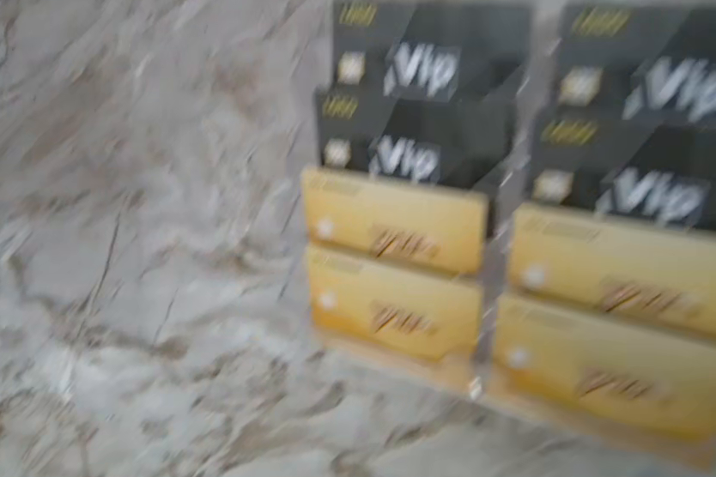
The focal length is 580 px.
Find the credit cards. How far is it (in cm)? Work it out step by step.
Position in the image: (393, 226)
Endpoints: (304, 208), (484, 237)
Span in pixels = √((484 - 304)² + (237 - 208)²) = 182 px
True span ≈ 8.4 cm
Distance from the camera = focal length · true span / span in pixels = 580 · 8.4 / 182 = 26.8 cm
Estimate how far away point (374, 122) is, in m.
0.246
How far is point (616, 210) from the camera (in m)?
0.208
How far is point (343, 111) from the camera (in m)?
0.251
